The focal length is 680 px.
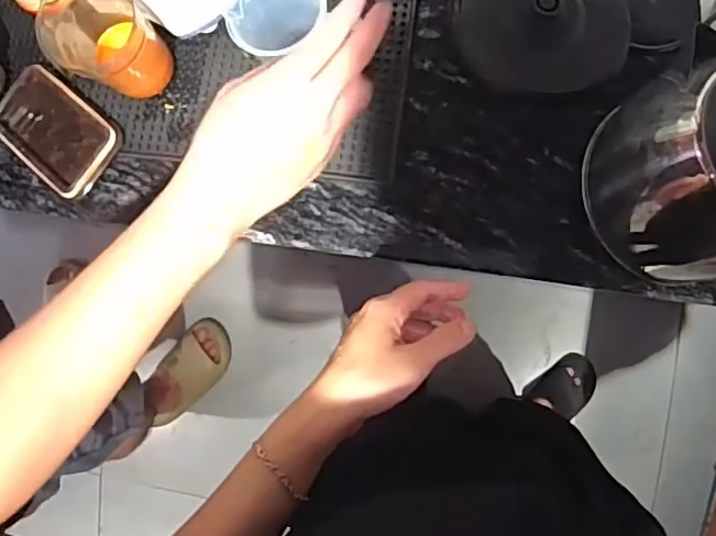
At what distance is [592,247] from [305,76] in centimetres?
29.2

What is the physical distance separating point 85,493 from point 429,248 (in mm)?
1272

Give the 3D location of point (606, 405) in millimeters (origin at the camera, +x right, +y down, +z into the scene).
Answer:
(531, 292, 1355)

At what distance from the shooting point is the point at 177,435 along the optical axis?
1457 mm

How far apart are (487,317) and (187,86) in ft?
3.176

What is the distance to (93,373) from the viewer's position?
34.1cm

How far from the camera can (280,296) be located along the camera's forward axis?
1.437m

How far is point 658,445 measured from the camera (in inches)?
52.42

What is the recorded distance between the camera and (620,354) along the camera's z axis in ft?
4.376

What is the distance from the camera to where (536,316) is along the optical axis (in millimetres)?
1380

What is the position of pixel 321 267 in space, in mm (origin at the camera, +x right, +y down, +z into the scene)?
(-77, -2, 1409)

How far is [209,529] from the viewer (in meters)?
0.367

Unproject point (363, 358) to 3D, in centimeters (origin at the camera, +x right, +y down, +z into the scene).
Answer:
(0.3, 5.5, 41.1)

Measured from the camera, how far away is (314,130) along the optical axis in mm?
389

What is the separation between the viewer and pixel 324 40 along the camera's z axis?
38.2cm
